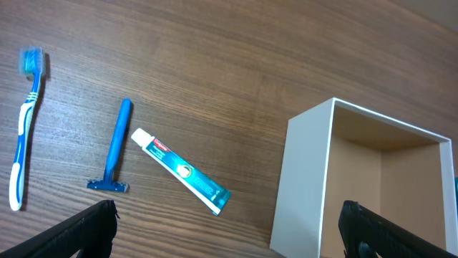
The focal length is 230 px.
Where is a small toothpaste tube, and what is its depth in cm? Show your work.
Position in the image: (212, 193)
Opposite edges: (139, 128), (224, 205)
Apparent span = √((224 - 139)² + (205 - 128)²) = 115 px
True span ≈ 14.3 cm
Depth = focal length · true span / apparent span = 230 · 14.3 / 115 = 28.6 cm
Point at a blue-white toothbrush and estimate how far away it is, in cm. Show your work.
Position in the image: (32, 63)
Opposite edges: (21, 205), (33, 46)
Apparent span = √((33 - 21)² + (205 - 46)²) = 159 px
True span ≈ 18.5 cm
Depth = focal length · true span / apparent span = 230 · 18.5 / 159 = 26.8 cm
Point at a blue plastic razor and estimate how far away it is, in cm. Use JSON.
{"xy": [99, 185], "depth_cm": 26.3}
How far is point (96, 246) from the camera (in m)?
0.083
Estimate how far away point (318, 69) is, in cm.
40.1
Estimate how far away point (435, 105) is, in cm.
46.3
